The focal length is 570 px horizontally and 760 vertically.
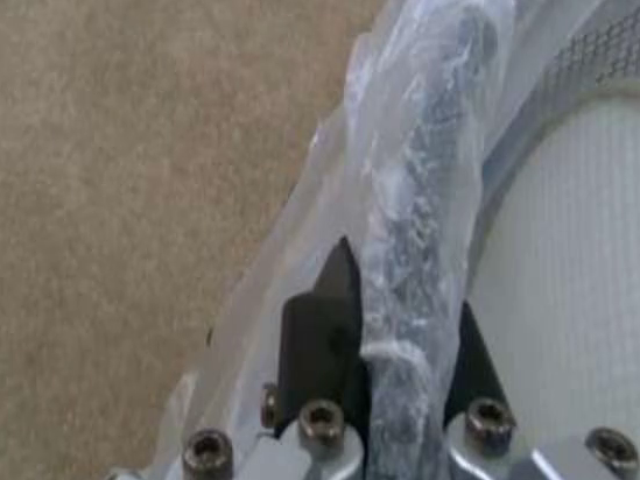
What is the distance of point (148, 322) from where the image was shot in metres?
0.394

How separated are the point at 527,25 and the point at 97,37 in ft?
1.519

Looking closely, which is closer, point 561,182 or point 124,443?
point 561,182

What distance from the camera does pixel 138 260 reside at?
0.415m

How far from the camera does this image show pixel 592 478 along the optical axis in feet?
0.257

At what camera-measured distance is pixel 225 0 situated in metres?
0.580

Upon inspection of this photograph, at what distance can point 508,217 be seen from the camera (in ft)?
0.586

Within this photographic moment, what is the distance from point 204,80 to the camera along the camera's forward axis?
0.518m

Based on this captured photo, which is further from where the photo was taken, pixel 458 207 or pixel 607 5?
pixel 607 5

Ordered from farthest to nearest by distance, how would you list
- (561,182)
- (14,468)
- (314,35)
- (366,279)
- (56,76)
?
1. (314,35)
2. (56,76)
3. (14,468)
4. (561,182)
5. (366,279)

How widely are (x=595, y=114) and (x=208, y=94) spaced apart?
392mm

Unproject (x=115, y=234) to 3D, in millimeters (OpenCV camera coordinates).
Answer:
(-152, -3, 421)

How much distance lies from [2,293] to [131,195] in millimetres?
106

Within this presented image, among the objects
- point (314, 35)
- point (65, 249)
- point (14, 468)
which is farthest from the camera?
point (314, 35)

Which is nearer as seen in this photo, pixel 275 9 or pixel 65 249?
pixel 65 249

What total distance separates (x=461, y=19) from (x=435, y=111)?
0.064 feet

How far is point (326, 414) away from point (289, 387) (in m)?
0.010

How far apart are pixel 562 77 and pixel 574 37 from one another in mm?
11

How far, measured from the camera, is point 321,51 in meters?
0.572

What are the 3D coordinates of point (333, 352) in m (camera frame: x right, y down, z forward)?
(0.003, 0.016, 0.107)

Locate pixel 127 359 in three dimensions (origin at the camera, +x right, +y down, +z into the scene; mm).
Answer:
(-130, 61, 377)

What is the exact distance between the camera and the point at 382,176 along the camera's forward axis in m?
0.116

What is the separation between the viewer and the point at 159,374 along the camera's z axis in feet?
1.236
